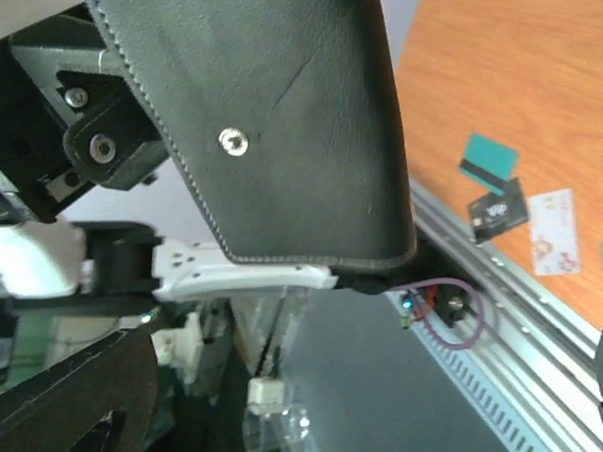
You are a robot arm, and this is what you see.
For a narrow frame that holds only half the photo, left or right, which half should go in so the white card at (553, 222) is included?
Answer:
Right
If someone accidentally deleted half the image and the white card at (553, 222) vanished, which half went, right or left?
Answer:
Right
